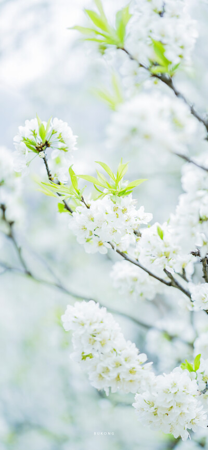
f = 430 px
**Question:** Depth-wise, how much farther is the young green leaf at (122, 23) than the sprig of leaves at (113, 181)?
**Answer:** About 0.112 metres.

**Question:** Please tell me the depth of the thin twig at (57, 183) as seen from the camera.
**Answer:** Roughly 0.443 metres.

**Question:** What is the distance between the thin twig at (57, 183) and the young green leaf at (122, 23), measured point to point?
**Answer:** It comes to 0.225 metres.

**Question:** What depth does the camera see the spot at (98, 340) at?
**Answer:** 0.405 metres from the camera.

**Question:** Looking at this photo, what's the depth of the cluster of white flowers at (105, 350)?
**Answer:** About 0.408 metres from the camera.

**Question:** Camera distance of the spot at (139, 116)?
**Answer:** Estimated at 0.721 metres.

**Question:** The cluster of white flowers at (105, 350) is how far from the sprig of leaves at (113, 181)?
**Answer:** Around 0.162 metres.

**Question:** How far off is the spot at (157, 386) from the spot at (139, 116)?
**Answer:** approx 0.458 metres

